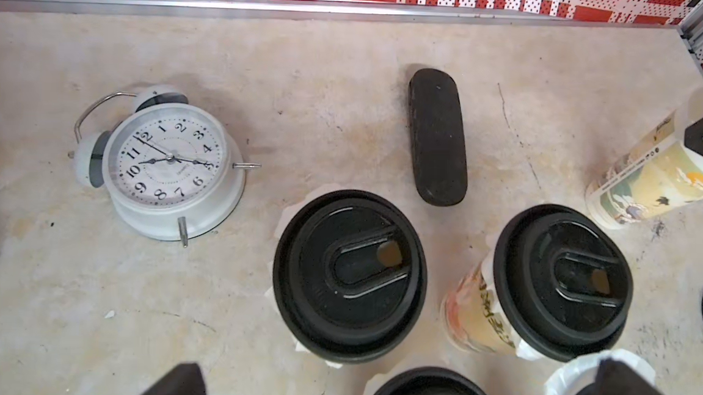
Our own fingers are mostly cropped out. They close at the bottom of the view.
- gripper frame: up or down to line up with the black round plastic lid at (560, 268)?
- Down
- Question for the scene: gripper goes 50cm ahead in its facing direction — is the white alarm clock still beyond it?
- No
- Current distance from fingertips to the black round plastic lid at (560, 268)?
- 18.5cm
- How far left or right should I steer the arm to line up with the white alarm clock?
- Left 20.4cm
